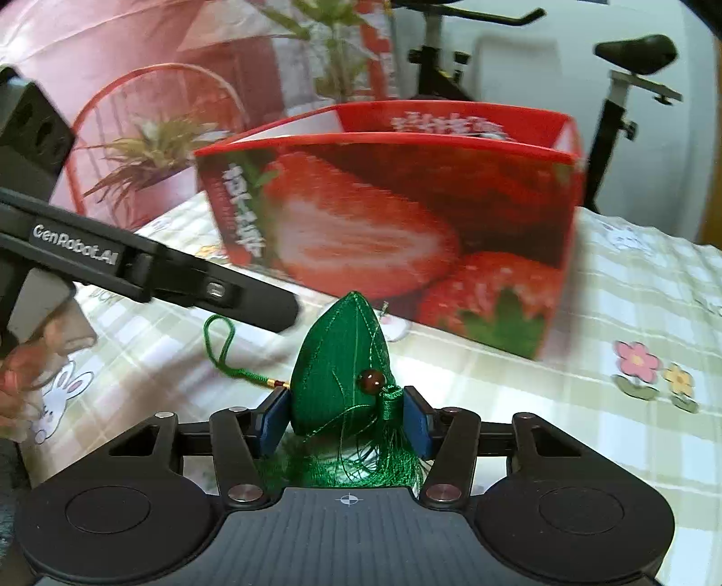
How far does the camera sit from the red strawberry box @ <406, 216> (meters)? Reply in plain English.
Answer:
Seen from the camera, the red strawberry box @ <406, 216> lies at a depth of 0.186 meters.
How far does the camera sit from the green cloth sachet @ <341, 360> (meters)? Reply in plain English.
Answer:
Seen from the camera, the green cloth sachet @ <341, 360> lies at a depth of 0.141 meters.
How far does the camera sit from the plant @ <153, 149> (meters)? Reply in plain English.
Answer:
Seen from the camera, the plant @ <153, 149> lies at a depth of 0.548 meters.
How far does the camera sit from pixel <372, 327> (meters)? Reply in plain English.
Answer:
Seen from the camera, pixel <372, 327> lies at a depth of 0.149 meters.
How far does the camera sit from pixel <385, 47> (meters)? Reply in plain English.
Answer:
Seen from the camera, pixel <385, 47> lies at a depth of 0.767 meters.
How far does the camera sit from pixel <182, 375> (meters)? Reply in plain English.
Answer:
Seen from the camera, pixel <182, 375> lies at a depth of 0.234 meters.
